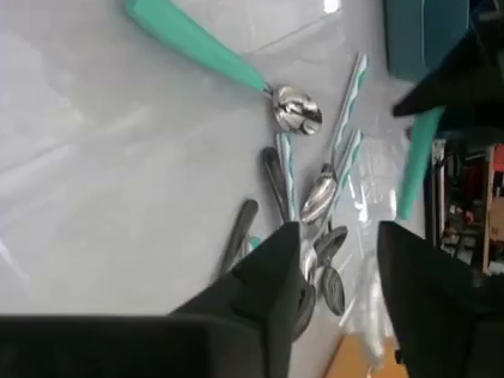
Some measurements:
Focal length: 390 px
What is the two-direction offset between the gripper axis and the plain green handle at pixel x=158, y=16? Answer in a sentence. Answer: To center the plain green handle at pixel x=158, y=16 on the tool axis, the gripper moves 81 mm to the left and 60 mm up.
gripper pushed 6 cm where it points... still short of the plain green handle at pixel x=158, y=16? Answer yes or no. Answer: yes
